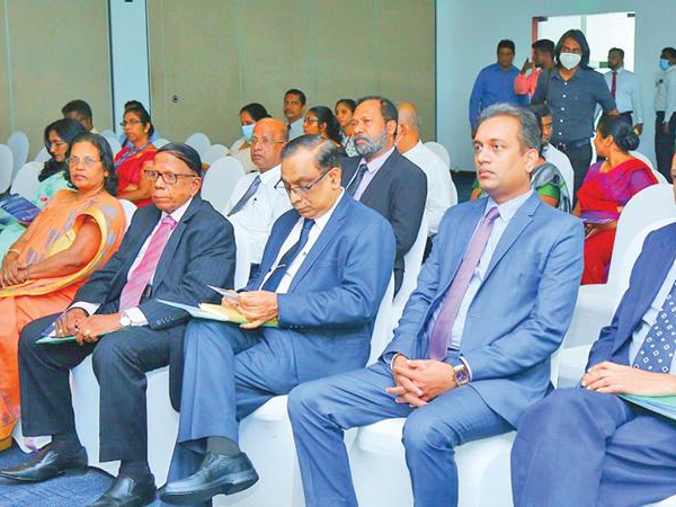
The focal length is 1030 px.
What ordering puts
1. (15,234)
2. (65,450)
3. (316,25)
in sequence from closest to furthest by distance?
1. (65,450)
2. (15,234)
3. (316,25)

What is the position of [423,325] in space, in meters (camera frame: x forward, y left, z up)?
(2.94, -0.24, -0.20)

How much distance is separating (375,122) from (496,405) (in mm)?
2132

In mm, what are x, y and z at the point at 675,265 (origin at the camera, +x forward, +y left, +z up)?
(2549, -844, -30)

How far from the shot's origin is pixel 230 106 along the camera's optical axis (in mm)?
11383

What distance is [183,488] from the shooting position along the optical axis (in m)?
2.99

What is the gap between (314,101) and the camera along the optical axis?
485 inches

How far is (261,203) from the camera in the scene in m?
4.64

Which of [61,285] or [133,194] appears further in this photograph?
[133,194]

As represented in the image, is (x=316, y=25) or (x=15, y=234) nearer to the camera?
(x=15, y=234)

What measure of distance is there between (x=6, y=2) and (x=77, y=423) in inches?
268

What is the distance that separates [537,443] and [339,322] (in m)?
1.01

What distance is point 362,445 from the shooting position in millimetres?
2785

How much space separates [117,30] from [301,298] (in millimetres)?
7815

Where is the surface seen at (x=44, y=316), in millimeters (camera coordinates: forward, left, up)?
(3992, 1125, -240)

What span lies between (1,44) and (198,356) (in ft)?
23.9

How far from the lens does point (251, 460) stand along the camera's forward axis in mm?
3208

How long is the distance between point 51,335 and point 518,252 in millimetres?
1760

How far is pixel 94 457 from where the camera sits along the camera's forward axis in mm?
3737

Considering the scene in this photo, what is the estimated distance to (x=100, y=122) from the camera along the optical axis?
1021cm

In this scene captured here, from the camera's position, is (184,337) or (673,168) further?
(184,337)

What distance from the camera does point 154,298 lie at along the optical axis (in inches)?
139

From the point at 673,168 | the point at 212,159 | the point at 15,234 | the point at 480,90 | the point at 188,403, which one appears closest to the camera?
the point at 673,168
